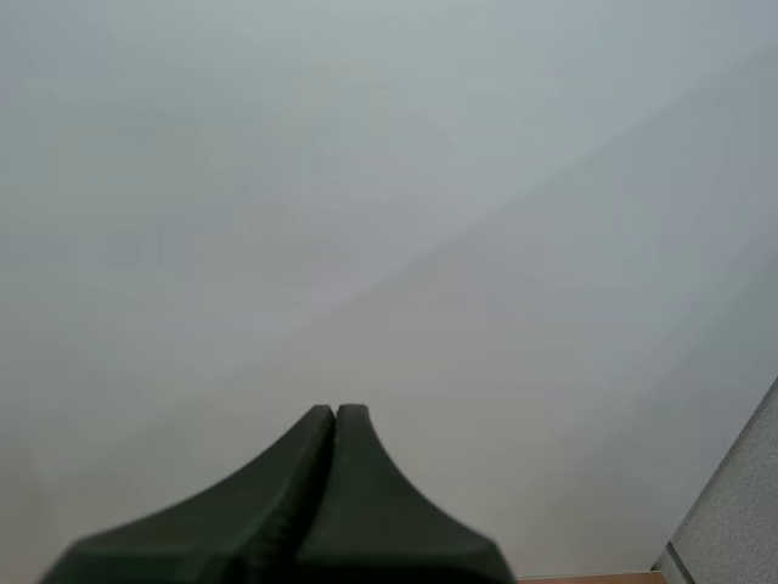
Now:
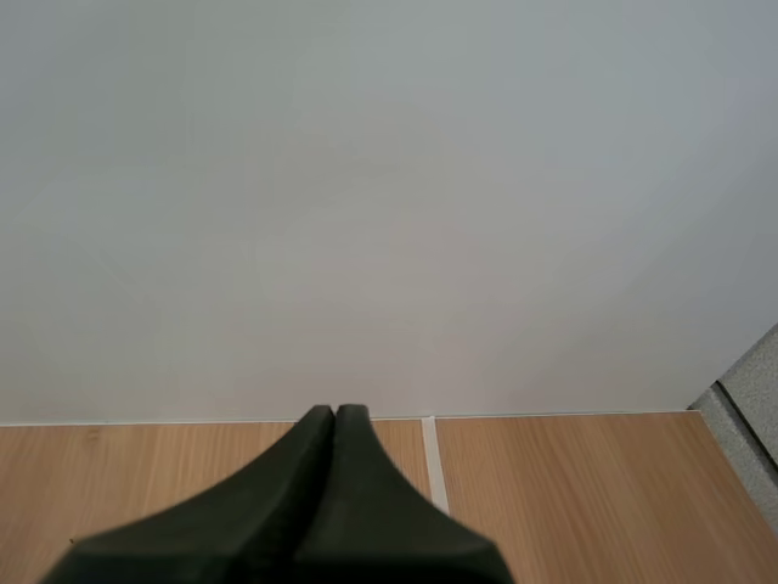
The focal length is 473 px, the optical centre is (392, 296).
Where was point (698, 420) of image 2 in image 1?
[661, 581]
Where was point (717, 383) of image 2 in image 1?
[670, 545]
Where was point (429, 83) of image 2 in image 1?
[416, 388]
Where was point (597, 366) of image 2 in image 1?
[562, 539]
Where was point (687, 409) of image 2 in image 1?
[651, 570]
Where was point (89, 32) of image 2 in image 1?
[230, 379]
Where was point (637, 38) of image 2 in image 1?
[532, 361]
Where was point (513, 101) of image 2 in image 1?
[466, 392]
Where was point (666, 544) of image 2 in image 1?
out of view
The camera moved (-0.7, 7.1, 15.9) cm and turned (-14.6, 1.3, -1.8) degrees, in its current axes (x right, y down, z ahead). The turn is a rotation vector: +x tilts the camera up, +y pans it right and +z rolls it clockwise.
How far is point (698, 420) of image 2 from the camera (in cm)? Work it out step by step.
Same point in image 1: (661, 581)
Lens distortion: small
Corrected for the turn = (661, 581) rotated by (14.6, -1.3, 1.8) degrees = (613, 440)
Disparity in x = 613 - 698 = -85 px
Pixels from centre = 613 - 392 = 221 px
Depth = (focal length * move right - pixels from centre * move ahead) / disparity = (473 * (-0.7) - 221 * 15.9) / (-85) = (-331.1 - 3513.9) / (-85) = -3845 / (-85) = 45.2 cm
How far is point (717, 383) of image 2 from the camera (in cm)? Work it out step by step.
Same point in image 1: (670, 545)
Lens distortion: small
Corrected for the turn = (670, 545) rotated by (14.6, -1.3, 1.8) degrees = (626, 412)
Disparity in x = 626 - 717 = -91 px
Pixels from centre = 626 - 392 = 234 px
Depth = (focal length * move right - pixels from centre * move ahead) / disparity = (473 * (-0.7) - 234 * 15.9) / (-91) = (-331.1 - 3720.6) / (-91) = -4051.7 / (-91) = 44.5 cm
